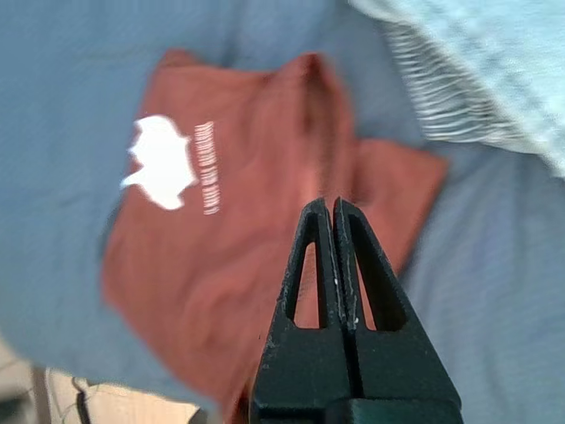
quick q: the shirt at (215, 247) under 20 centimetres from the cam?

No

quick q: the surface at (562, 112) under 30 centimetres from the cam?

Yes

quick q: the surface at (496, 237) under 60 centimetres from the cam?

Yes

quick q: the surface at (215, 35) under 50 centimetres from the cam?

Yes

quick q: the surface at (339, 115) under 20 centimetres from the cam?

No

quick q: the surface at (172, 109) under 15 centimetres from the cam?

No

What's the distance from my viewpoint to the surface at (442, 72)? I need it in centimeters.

26.0 centimetres

